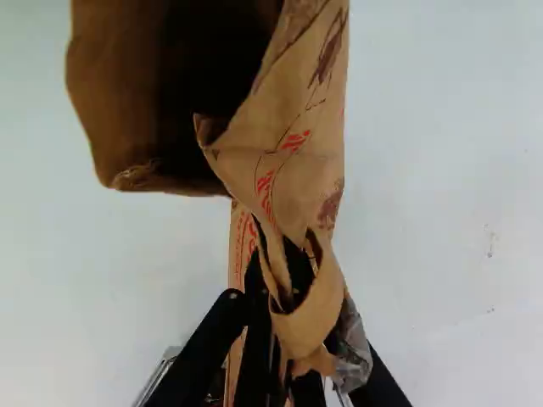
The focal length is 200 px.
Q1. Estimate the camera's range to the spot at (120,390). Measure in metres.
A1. 0.736 m.

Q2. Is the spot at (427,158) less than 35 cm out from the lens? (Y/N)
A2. N.

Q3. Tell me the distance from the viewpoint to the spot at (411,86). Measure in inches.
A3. 30.3 in.

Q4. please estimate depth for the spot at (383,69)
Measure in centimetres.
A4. 76.1 cm.

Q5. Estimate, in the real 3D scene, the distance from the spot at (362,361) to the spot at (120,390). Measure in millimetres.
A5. 1088 mm.

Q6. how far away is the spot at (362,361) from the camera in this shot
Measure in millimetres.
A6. 90 mm.

